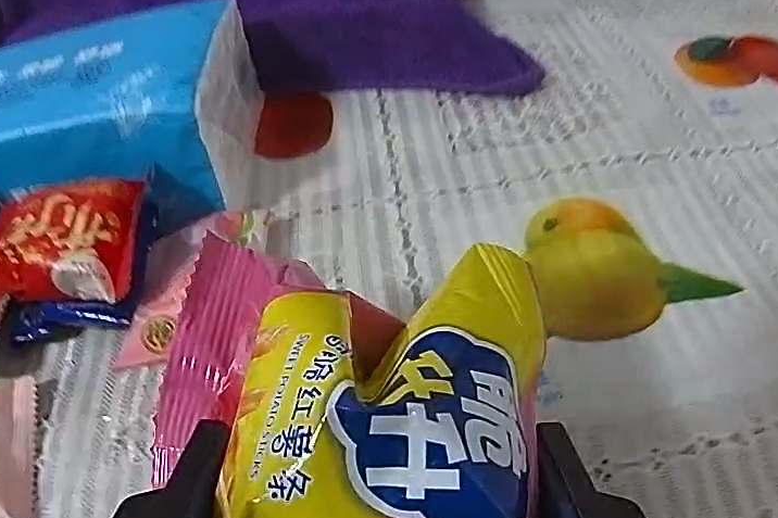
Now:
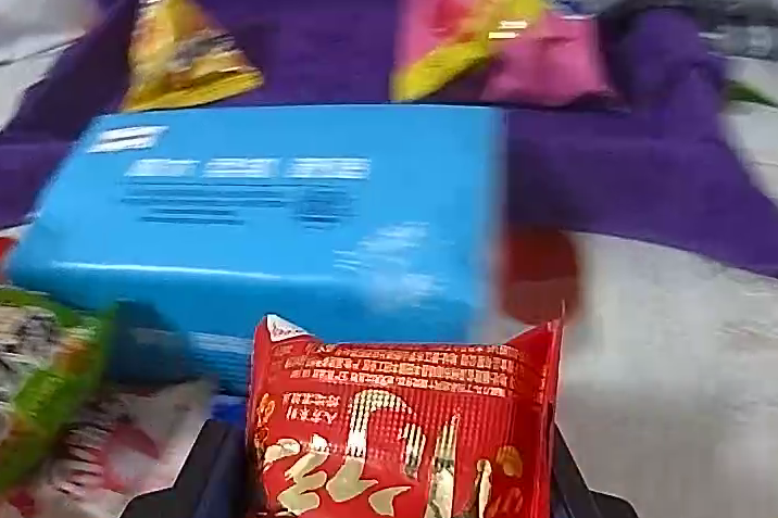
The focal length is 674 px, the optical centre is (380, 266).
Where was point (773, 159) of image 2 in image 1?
[514, 14]
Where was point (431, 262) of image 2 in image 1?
[160, 88]
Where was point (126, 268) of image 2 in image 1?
out of view
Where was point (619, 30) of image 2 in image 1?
out of view
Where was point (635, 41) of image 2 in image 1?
out of view
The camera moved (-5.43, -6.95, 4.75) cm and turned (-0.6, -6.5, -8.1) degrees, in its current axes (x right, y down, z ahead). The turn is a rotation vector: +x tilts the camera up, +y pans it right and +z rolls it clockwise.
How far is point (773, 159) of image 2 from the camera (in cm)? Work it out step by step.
In image 1: (514, 14)
Lens distortion: too large to triangulate
Depth by eye ≈ 27.0 cm
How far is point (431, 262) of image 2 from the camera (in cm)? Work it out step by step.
In image 1: (160, 88)
Lens distortion: too large to triangulate
Depth by eye ≈ 17.3 cm
